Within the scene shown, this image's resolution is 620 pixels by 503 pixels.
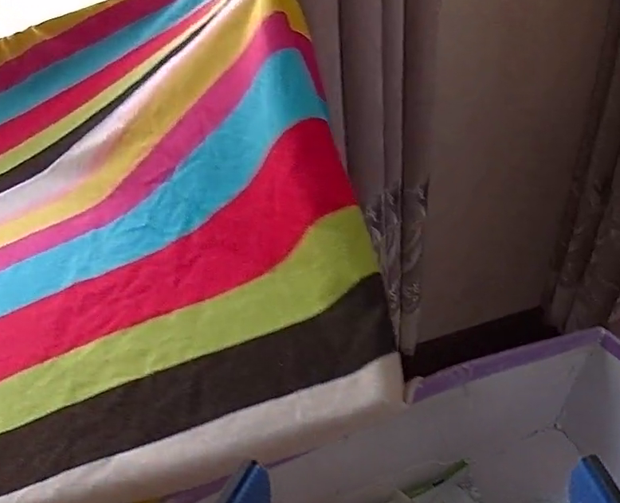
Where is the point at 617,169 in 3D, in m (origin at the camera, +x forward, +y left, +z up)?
(0.665, -0.475, 0.151)

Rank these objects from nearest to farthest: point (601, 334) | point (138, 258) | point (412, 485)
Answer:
1. point (601, 334)
2. point (412, 485)
3. point (138, 258)

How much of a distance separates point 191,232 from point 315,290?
114mm

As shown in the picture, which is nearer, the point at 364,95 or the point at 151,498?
the point at 151,498

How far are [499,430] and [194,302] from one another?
0.748 feet

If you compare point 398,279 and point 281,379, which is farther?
point 398,279

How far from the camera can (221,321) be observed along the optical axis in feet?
0.918

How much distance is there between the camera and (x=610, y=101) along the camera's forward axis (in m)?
0.649

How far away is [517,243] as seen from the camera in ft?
2.738

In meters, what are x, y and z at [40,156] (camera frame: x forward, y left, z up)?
(0.515, 0.325, 0.124)

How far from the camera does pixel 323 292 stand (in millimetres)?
273

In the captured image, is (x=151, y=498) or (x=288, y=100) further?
(x=288, y=100)

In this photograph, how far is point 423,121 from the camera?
1.995ft

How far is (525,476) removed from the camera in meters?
0.308

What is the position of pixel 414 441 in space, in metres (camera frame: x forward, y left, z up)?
(0.286, -0.064, -0.119)

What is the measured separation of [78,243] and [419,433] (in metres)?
0.299

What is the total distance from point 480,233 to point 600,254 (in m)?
0.210

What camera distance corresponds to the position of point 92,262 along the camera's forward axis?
1.138ft

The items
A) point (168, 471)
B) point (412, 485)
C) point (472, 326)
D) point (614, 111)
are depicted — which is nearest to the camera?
point (168, 471)

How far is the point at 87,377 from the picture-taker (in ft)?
0.850

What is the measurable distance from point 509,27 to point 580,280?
506 mm

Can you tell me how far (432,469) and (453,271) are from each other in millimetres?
554

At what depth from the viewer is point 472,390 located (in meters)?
0.273
